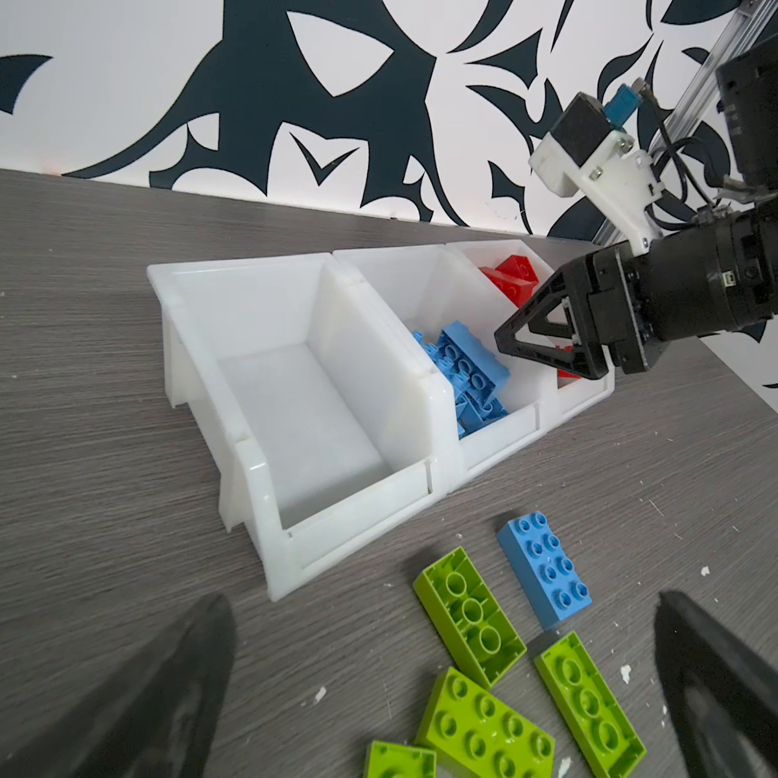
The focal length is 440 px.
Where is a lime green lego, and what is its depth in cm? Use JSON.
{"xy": [485, 741], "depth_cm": 20.8}
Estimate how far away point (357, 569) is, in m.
0.261
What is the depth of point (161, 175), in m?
0.469
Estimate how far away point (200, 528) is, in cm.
24.4
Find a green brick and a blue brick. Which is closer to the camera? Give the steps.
Green brick: at (607, 738), depth ≈ 24.5 cm
Blue brick: at (542, 565), depth ≈ 28.9 cm
Comparison: 24.5 < 28.9
Closer to the camera: green brick
